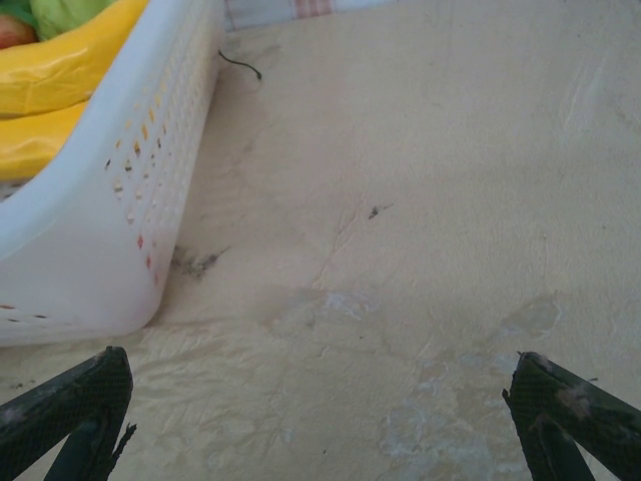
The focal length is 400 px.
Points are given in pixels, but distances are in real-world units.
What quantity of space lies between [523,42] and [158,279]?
0.979ft

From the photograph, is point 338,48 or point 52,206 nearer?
point 52,206

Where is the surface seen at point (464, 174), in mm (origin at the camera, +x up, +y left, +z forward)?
(35, -80, 215)

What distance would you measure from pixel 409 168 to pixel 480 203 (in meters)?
0.045

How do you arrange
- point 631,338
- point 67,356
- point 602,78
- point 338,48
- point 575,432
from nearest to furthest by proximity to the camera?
1. point 575,432
2. point 631,338
3. point 67,356
4. point 602,78
5. point 338,48

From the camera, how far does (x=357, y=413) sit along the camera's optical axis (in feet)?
0.486

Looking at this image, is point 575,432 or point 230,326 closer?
point 575,432

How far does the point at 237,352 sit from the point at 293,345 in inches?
0.98

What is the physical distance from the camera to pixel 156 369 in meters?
0.172

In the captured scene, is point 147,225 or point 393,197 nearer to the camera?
point 147,225

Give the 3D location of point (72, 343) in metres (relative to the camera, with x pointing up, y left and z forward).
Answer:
(-0.050, 0.117, 0.186)

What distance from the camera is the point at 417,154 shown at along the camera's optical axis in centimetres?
23.1

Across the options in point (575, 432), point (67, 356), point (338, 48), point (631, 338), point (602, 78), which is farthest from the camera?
point (338, 48)

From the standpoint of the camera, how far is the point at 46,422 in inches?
2.64

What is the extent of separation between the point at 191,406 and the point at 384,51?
28.4cm

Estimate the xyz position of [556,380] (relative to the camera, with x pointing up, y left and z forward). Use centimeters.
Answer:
(-2.7, -4.5, 7.5)

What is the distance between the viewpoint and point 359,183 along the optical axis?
223mm

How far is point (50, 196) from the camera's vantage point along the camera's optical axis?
3.37 inches

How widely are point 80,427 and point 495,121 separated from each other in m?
0.248

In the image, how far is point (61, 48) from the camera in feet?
0.721

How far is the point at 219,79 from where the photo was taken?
0.321 meters

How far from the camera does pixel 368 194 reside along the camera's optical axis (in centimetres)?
21.7

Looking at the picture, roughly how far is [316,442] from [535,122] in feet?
0.696
